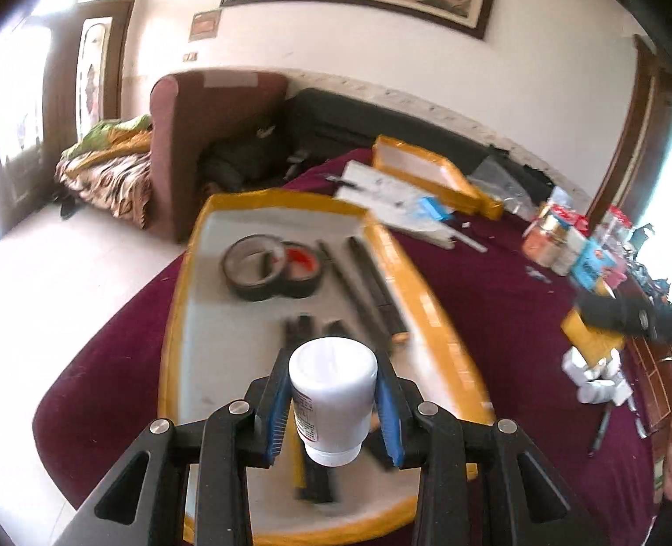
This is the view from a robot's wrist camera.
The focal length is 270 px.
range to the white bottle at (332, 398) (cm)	8.5
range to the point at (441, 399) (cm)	17.8
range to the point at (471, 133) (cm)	139.3
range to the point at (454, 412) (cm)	16.2
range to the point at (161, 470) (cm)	4.4
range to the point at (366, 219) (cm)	31.2
